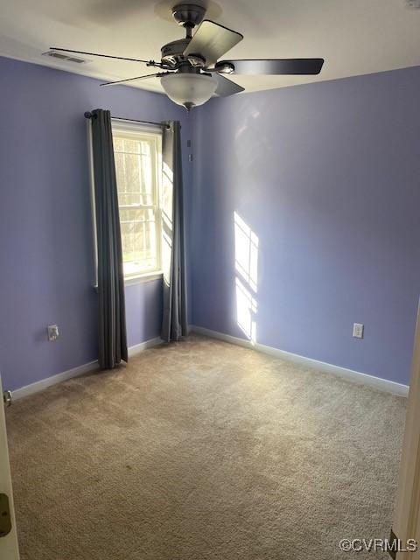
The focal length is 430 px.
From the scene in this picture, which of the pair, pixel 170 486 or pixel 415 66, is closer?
pixel 170 486

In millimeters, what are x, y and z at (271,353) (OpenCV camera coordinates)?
(601, 720, 4141)

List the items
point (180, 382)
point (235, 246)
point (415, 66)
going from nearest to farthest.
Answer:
point (415, 66) → point (180, 382) → point (235, 246)

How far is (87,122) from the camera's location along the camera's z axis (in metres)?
3.43

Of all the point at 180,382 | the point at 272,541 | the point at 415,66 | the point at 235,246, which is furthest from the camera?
the point at 235,246

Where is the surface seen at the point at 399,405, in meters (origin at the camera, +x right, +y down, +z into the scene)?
(1.43, 0.95, 3.22)

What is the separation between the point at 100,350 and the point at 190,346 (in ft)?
3.20

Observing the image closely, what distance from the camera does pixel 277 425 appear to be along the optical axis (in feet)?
9.66

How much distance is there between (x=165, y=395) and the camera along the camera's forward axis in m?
3.34

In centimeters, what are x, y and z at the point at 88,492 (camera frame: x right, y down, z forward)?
(-66, 115, 231)

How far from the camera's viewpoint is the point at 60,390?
340cm

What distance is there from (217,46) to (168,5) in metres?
0.42

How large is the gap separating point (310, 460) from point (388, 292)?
4.89 ft

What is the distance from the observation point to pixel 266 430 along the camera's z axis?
2.89 metres

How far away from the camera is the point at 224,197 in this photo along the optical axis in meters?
4.23

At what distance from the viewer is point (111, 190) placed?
11.5 feet

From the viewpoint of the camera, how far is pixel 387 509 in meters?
2.19

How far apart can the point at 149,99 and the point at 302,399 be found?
9.67 feet

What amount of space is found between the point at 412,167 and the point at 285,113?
1182 mm

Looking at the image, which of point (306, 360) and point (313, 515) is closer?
point (313, 515)

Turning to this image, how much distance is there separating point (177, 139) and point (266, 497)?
3.10 metres

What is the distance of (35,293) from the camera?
3.29 meters

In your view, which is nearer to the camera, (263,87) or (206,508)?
(206,508)
